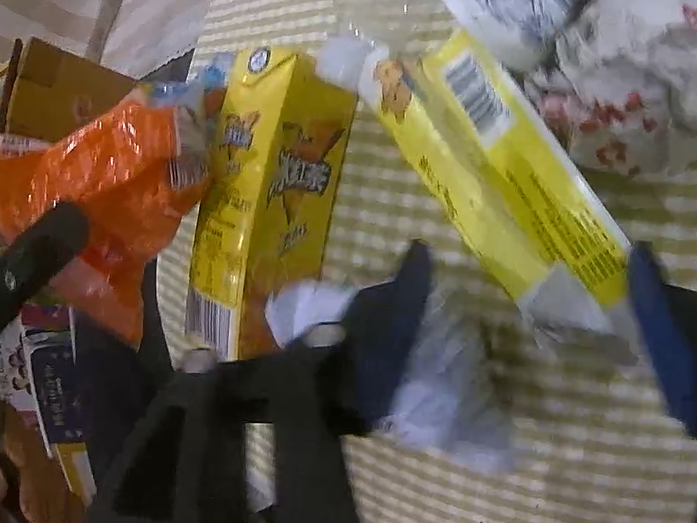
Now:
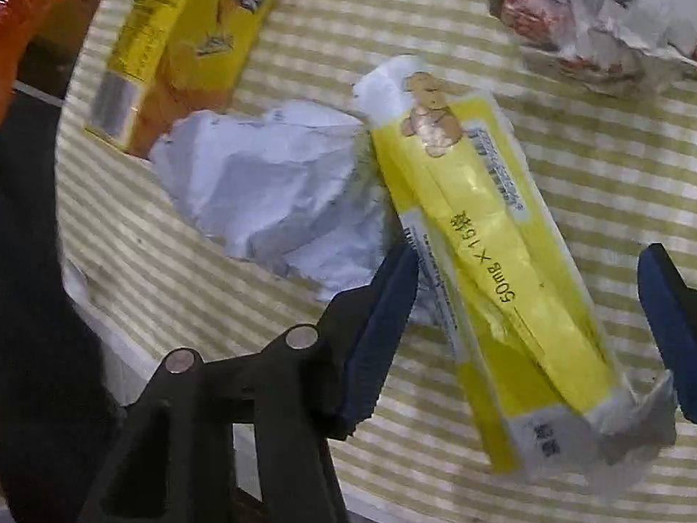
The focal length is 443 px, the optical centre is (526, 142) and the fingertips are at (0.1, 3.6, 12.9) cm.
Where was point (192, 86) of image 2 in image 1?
[280, 282]
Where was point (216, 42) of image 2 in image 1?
[292, 236]
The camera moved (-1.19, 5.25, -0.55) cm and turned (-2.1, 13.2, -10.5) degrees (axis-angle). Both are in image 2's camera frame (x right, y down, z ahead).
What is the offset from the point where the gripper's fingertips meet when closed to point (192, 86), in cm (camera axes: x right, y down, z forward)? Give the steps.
In image 1: (280, 282)
Lens distortion: too large to triangulate
Estimated depth ≈ 13.9 cm
Right of the camera ≈ -13.3 cm
Down from the camera ≈ -2.2 cm
Offset = (right, down, depth) − fingertips = (-13.3, -2.2, 13.9) − (0.1, 3.6, 12.9) = (-13.4, -5.8, 1.0) cm
Between the fingers? no
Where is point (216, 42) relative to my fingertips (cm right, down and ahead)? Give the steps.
In image 1: (292, 236)
Lens distortion: too large to triangulate
Estimated depth ≈ 14.5 cm
Right of the camera ≈ -12.7 cm
Down from the camera ≈ -4.1 cm
Offset = (right, down, depth) − fingertips = (-12.7, -4.1, 14.5) − (0.1, 3.6, 12.9) = (-12.8, -7.7, 1.6) cm
Between the fingers? no
